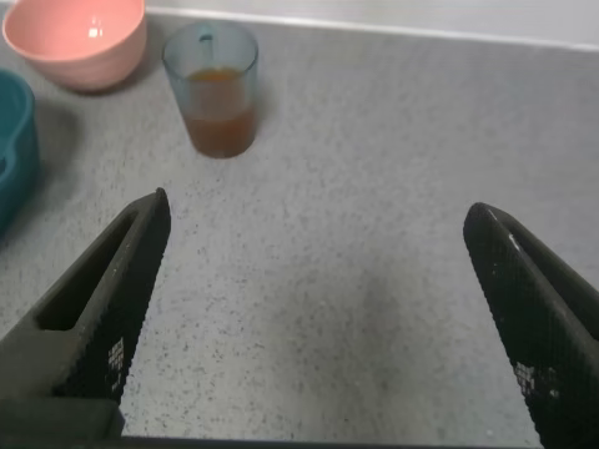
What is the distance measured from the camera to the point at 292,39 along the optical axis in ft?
1.747

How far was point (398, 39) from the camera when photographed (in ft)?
1.780

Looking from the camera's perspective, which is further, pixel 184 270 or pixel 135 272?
pixel 184 270

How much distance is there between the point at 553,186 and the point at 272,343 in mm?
333

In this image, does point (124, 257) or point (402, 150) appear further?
point (402, 150)

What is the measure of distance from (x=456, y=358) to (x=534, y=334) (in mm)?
271

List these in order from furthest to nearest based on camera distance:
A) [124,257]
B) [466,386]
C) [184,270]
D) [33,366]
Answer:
[184,270] → [466,386] → [124,257] → [33,366]

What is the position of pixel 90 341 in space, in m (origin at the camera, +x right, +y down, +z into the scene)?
(-0.039, 0.022, 0.073)

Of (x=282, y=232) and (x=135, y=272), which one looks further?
(x=282, y=232)

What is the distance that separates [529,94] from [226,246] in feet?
1.343

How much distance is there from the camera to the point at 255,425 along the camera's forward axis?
0.982 ft

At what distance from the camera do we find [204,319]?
1.110ft

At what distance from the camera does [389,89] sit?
1.617 feet

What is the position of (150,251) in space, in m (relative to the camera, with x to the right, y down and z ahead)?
(-0.039, 0.007, 0.104)

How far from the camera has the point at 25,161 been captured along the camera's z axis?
341mm

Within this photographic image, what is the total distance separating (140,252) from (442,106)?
0.460 m

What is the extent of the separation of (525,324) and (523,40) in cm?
58.7

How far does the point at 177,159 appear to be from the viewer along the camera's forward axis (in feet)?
1.390

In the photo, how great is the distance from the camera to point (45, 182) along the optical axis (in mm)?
400

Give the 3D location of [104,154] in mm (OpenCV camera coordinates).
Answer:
(-208, -75, 421)

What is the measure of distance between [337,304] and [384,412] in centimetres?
9.1

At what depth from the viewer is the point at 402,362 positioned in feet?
1.083

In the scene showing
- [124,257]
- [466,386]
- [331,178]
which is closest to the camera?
[124,257]
